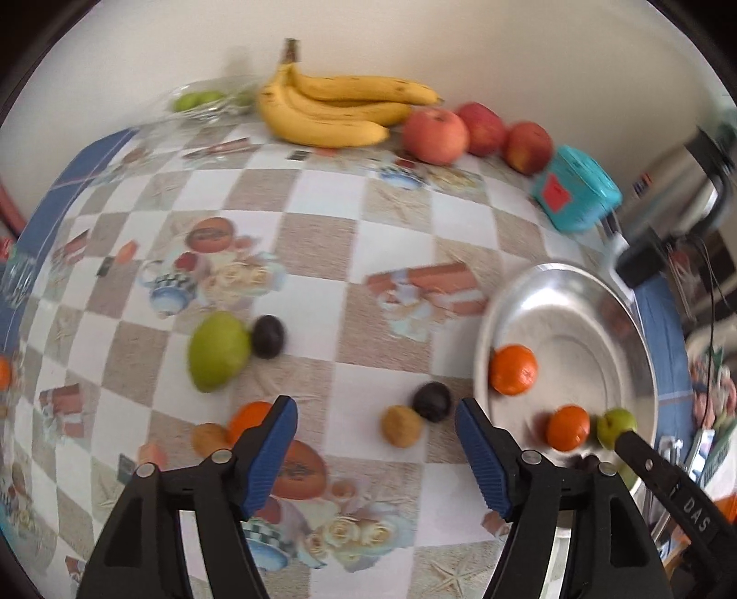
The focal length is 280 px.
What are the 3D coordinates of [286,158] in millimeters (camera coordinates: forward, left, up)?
(256, 94, 179)

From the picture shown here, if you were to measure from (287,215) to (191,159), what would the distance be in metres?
0.186

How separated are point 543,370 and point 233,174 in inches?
13.77

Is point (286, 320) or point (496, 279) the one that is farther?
point (496, 279)

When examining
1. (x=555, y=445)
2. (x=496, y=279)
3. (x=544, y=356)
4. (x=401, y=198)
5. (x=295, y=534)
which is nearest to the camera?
(x=295, y=534)

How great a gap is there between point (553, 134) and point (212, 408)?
0.560 m

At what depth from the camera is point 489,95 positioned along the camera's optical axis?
0.285m

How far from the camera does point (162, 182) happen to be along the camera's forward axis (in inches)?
9.03

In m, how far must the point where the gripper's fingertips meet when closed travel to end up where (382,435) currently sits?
0.055

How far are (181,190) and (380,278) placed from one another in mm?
239

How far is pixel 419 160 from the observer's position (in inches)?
11.11

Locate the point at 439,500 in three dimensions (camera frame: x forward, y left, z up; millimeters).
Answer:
(158, -43, -116)

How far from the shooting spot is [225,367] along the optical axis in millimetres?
150

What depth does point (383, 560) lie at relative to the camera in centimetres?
13.7

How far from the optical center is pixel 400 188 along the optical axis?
0.254m

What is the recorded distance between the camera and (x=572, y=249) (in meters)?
0.267

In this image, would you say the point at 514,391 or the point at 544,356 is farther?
the point at 544,356

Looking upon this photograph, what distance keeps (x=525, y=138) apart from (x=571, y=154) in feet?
0.267

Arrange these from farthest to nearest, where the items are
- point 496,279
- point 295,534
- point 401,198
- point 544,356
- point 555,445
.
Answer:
point 401,198 > point 496,279 > point 544,356 > point 555,445 > point 295,534

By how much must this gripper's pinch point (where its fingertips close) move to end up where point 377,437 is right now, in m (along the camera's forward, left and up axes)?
(0.040, -0.003, -0.037)

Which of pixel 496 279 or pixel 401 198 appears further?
pixel 401 198

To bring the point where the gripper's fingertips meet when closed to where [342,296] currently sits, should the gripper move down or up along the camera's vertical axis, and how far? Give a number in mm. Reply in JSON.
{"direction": "up", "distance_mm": 55}

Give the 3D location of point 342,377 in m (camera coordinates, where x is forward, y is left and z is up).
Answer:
(0.183, 0.020, -0.035)

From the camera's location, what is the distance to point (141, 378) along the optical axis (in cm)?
16.0

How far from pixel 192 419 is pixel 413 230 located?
230 millimetres

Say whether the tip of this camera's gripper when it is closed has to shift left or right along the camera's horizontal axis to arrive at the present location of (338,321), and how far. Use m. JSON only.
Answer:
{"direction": "left", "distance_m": 0.024}

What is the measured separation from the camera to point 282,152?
26.0cm
